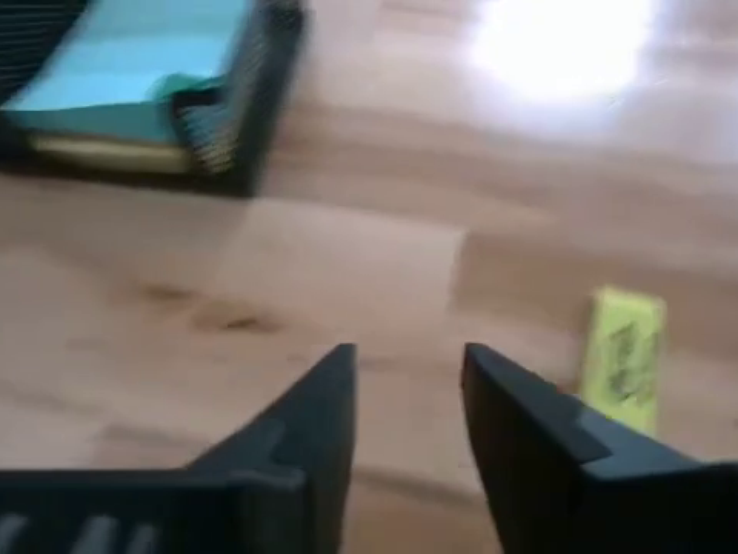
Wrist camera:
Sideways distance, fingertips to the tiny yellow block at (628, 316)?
77 mm to the right
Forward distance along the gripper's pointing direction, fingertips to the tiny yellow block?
about 56 mm
